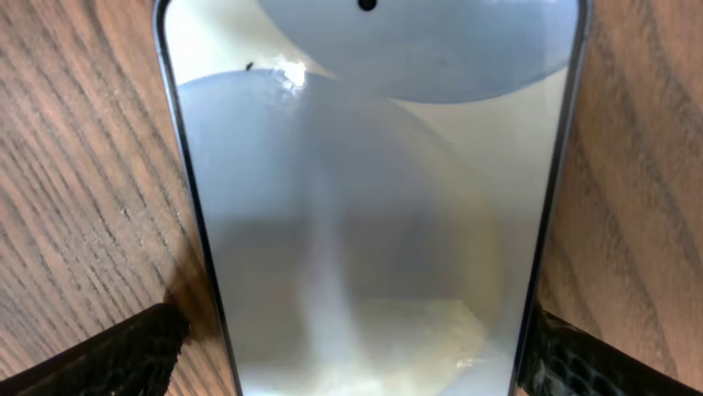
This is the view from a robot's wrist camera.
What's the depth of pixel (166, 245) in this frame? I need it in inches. About 3.5 in.
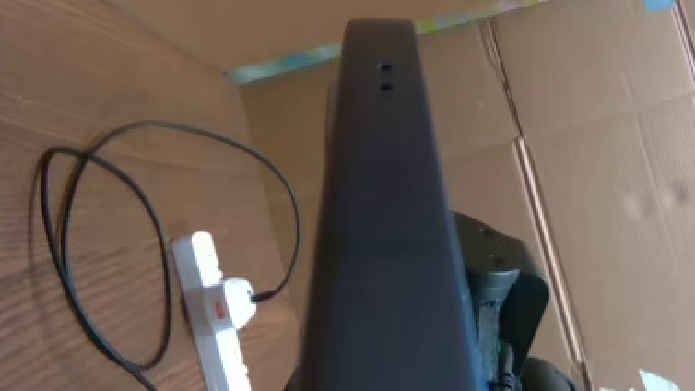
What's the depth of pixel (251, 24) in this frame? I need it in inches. About 30.7 in.
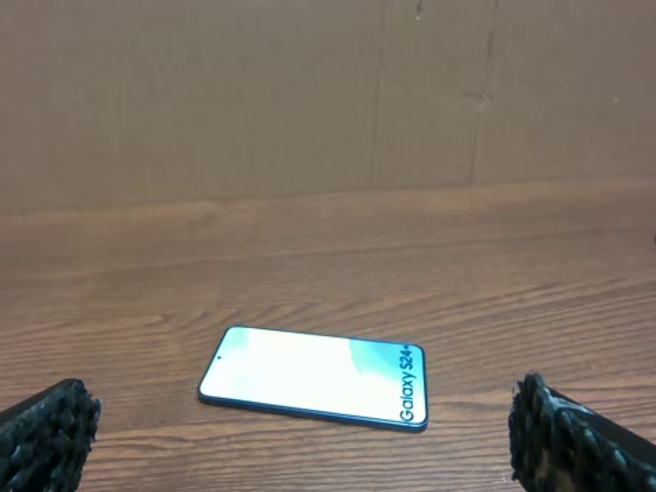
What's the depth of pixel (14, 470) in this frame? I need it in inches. About 2.8 in.
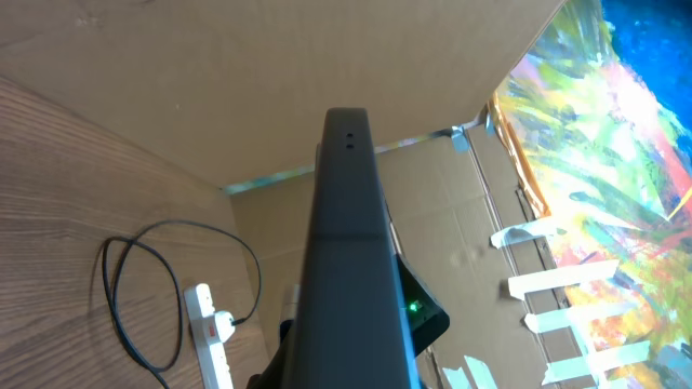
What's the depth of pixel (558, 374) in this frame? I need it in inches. About 36.7 in.
